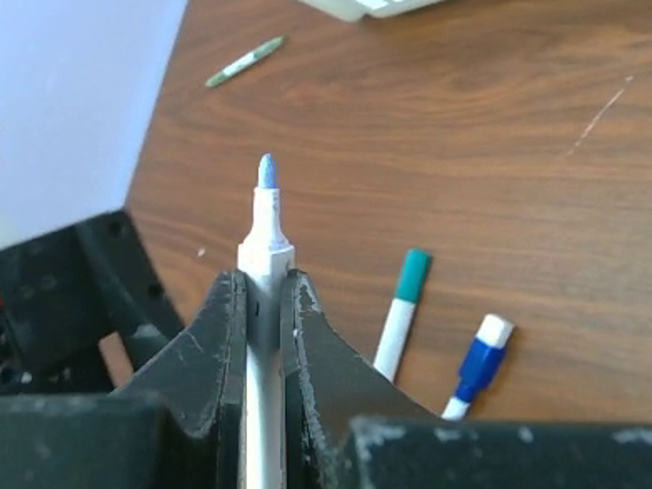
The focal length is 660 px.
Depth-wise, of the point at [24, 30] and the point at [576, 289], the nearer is the point at [576, 289].
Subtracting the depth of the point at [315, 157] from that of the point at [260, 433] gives -37 cm.
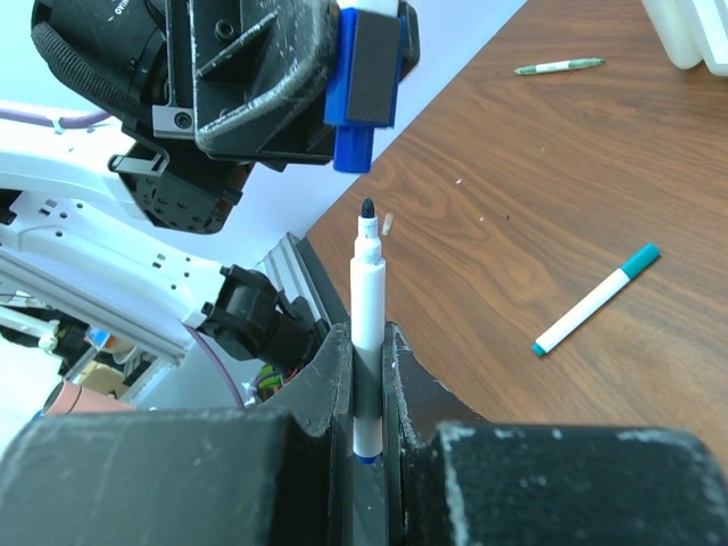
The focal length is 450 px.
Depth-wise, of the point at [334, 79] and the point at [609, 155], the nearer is the point at [334, 79].
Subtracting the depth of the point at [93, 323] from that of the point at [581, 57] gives -18 cm.
